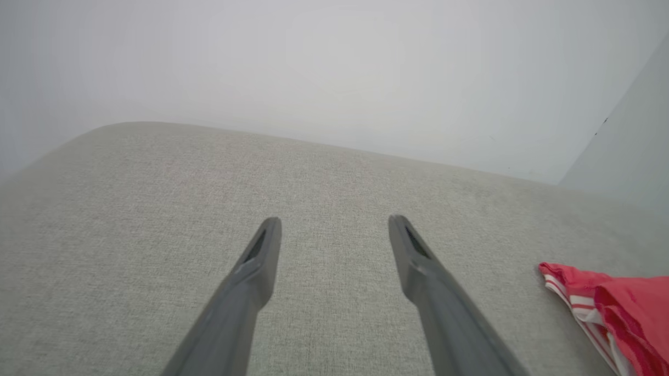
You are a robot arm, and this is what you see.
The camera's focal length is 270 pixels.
depth offset the spot at x=582, y=87 relative to the spot at x=391, y=23 ... 86 mm.
which farther the spot at x=245, y=127 or the spot at x=415, y=26 ... The spot at x=245, y=127.
estimated depth of the spot at x=339, y=54 ... 529 mm.
